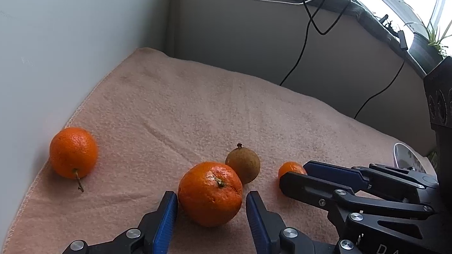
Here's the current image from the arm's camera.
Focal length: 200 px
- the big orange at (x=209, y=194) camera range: 4 inches.
